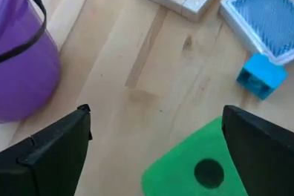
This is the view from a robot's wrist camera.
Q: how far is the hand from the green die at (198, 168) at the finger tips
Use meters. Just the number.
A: 0.056
